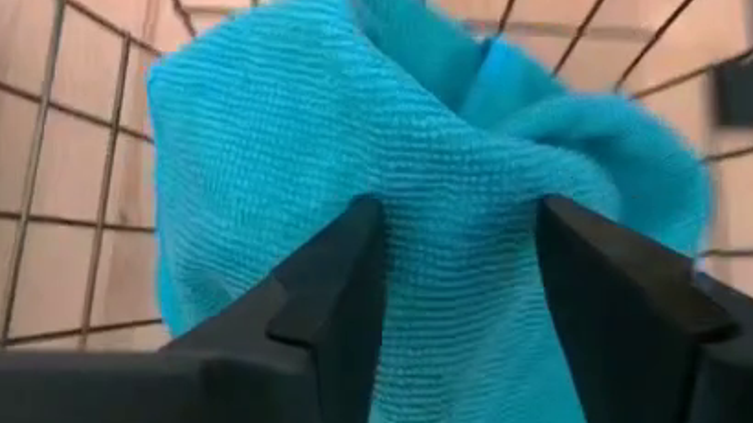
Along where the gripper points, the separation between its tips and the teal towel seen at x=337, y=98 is eight millimetres.
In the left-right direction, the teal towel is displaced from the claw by twenty-two millimetres left.
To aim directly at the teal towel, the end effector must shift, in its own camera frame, up.
